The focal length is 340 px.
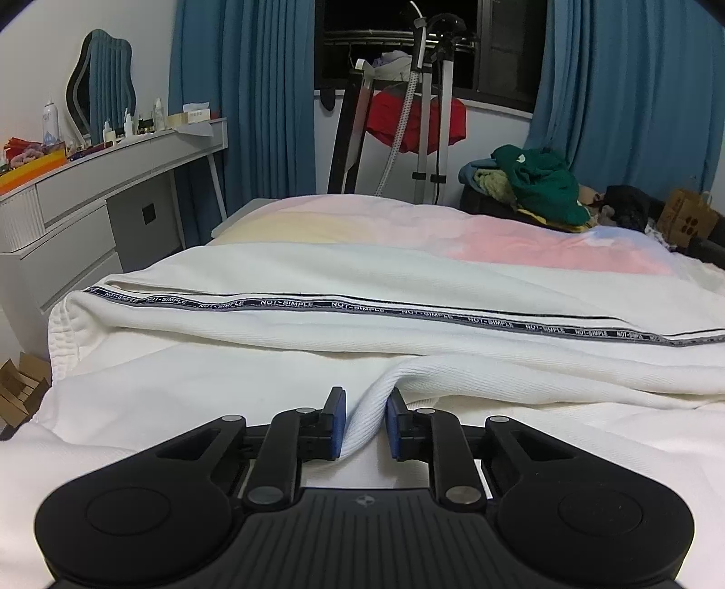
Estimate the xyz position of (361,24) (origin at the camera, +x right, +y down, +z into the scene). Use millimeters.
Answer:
(-31, -1789, 1519)

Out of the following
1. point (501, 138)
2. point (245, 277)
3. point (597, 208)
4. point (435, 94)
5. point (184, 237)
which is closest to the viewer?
point (245, 277)

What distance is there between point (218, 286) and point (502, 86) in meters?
1.880

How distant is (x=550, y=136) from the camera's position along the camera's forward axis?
133.8 centimetres

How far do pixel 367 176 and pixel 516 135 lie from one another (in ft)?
2.721

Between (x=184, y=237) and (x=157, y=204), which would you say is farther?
(x=184, y=237)

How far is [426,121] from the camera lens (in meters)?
1.140

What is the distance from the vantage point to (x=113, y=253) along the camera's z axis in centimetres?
91.9

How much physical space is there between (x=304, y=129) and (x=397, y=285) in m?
1.605

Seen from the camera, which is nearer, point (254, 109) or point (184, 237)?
point (254, 109)

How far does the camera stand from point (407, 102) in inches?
38.90

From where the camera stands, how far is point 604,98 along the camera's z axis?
115.3cm

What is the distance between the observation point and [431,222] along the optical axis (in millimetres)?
454

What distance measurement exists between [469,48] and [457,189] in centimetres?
85.2

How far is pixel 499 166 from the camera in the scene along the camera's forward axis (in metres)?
1.361

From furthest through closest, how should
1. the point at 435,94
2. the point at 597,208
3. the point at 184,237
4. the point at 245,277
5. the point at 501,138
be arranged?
the point at 184,237
the point at 501,138
the point at 597,208
the point at 435,94
the point at 245,277

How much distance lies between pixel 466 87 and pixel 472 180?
2.115 ft

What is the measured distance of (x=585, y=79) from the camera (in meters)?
1.113

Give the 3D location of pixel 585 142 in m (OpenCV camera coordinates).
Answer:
(1.138, -0.897, 1.320)

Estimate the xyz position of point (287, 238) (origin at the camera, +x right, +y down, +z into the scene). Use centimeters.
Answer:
(-9.8, -9.4, 40.6)

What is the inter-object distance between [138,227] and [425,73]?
62.23 inches

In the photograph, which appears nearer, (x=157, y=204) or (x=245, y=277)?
(x=245, y=277)

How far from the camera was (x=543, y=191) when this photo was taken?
1.142 metres
